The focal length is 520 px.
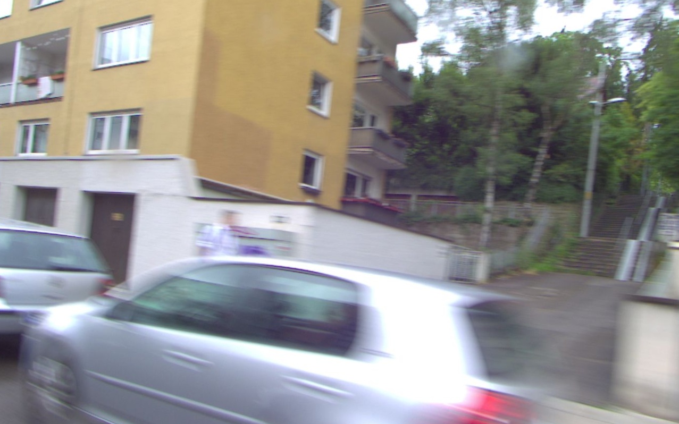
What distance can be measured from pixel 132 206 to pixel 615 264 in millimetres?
17170

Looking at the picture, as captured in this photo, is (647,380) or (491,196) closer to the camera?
(647,380)

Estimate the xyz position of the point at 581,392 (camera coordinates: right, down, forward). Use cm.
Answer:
(314, 224, 643)

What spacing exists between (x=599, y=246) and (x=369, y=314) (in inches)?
857

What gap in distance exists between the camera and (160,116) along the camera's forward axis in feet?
53.6

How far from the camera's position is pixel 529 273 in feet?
63.1

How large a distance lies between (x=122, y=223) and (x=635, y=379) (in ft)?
34.9

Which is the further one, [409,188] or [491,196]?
[409,188]

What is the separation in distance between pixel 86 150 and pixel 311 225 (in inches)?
503

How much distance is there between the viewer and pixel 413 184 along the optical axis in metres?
33.7

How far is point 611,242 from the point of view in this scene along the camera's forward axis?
21.5 meters

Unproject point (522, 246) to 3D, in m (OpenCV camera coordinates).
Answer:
(6.96, 1.25, 19.52)

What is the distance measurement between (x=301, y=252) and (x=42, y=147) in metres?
16.8

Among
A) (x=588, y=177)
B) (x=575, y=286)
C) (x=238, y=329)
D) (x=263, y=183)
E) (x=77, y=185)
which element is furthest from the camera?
(x=588, y=177)

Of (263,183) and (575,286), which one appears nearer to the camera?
(575,286)

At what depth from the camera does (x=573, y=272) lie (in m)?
19.5

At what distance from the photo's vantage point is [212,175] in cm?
1625

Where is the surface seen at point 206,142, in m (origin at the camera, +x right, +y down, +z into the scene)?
(-3.89, -1.94, 16.00)

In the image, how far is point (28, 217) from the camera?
47.8 feet

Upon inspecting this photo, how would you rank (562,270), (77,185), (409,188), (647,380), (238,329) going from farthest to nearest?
(409,188), (562,270), (77,185), (647,380), (238,329)

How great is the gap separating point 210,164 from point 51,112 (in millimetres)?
8205

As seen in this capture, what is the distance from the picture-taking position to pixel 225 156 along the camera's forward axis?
16.6 m

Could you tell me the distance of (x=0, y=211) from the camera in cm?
1489
